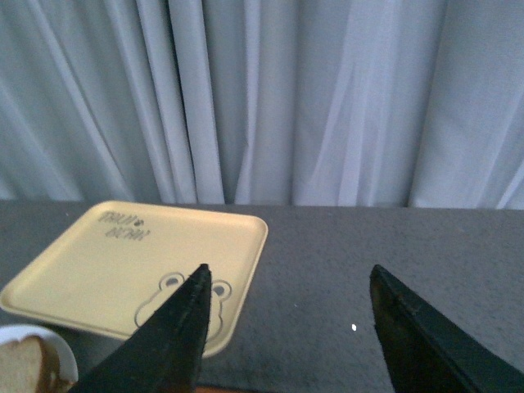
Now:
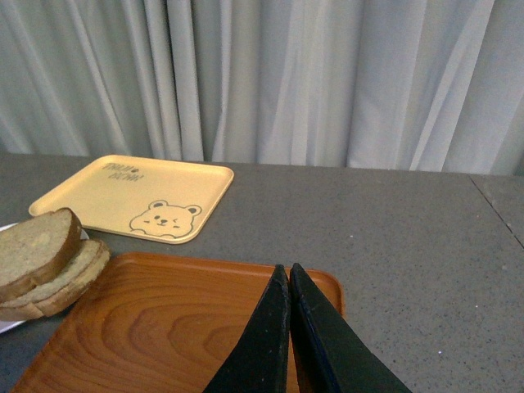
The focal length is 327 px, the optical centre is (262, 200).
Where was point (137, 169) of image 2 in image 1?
[141, 221]
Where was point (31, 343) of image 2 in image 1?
out of view
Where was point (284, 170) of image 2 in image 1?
[330, 215]
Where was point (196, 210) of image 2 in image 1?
[223, 289]
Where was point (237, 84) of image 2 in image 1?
[267, 110]
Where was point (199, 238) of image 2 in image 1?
[233, 343]
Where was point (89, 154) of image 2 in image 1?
[83, 197]
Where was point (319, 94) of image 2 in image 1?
[380, 119]
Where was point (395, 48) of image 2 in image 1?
[503, 54]
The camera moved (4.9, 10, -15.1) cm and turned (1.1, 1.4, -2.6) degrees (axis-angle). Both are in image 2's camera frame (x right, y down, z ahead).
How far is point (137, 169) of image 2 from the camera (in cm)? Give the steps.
Match in image 1: (141, 221)
Lens distortion: small
With the camera's turn undone = (141, 221) rotated by (-1.1, -1.4, 2.6) degrees = (131, 222)
Shift in y = 222 - 169 = 53 px
Pixels from centre = 222 - 200 = 22 px
Depth = (focal length · move down - pixels from centre · move ahead) / shift = (327 · 10 - 22 · (-15.1)) / 53 = (3270 - (-332.2)) / 53 = 3602.2 / 53 = 68.0 cm
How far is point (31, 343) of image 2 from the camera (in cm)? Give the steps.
Match in image 1: out of view, so can't triangulate
Estimated depth ≈ 35.0 cm
